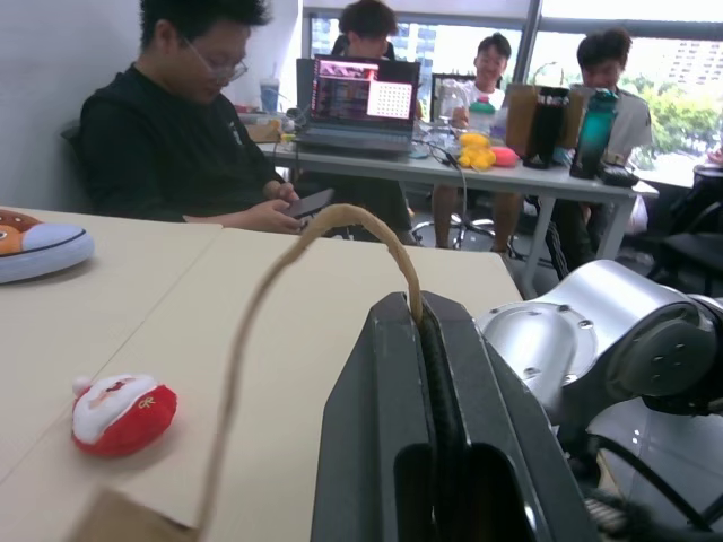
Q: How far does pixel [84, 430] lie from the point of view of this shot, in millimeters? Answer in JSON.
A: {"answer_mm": 263}
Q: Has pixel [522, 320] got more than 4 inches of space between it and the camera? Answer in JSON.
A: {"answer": true}
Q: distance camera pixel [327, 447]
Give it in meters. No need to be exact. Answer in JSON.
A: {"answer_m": 0.06}
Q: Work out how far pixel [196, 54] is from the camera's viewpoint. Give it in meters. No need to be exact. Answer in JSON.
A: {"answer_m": 0.85}
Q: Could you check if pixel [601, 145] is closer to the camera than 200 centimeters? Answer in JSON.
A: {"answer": true}
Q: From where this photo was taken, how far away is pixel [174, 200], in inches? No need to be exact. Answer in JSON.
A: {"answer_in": 35}
